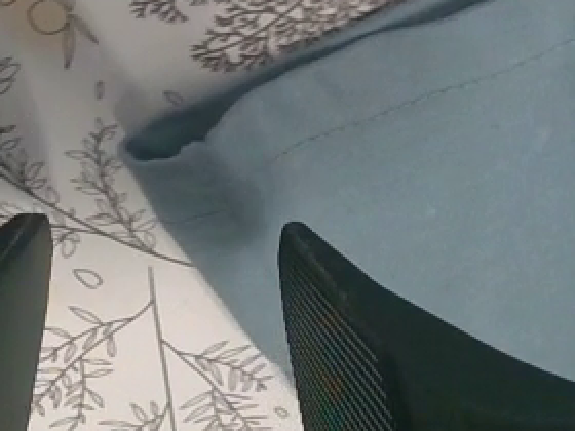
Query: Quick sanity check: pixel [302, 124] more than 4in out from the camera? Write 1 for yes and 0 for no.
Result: 1
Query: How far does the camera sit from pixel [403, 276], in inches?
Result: Depth: 7.2in.
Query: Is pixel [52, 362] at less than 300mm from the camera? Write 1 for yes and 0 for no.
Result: 1
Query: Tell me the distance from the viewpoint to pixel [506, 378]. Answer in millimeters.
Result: 82mm or so.
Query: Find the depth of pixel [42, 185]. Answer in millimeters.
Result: It's roughly 151mm from the lens.
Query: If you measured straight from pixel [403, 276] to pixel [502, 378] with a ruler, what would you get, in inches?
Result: approx 4.0in
